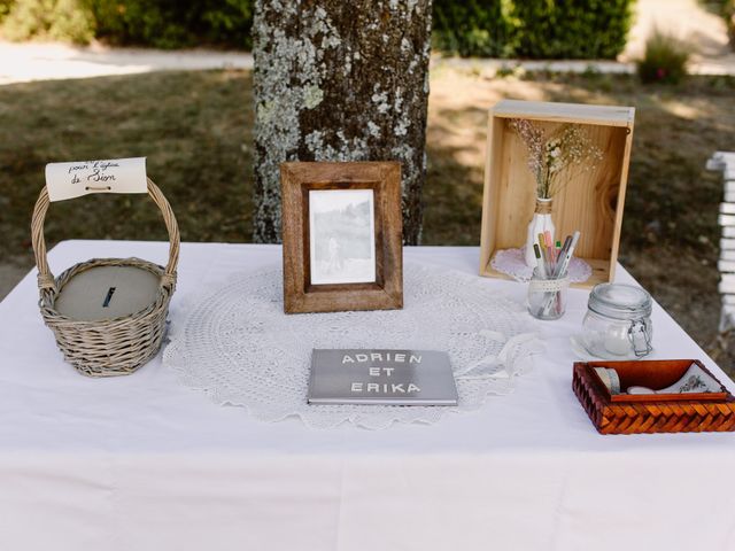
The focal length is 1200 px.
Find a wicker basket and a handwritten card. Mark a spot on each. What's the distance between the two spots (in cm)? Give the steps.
Wicker basket: at (107, 333), depth ~ 216.6 cm
Handwritten card: at (95, 177), depth ~ 226.7 cm
Offset across the image ~ 29.3 cm
Depth offset = 226.7 - 216.6 = 10.1 cm
Straight-line distance = sqrt(offset across the image**2 + depth offset**2) = sqrt(29.3**2 + 10.1**2) = 31.0 cm
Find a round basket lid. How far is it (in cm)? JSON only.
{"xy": [107, 293], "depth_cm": 228.1}
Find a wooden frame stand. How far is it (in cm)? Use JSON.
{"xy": [302, 237], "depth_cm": 247.4}
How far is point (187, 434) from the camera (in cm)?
205.9
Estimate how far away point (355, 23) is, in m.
2.944
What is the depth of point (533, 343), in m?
2.365
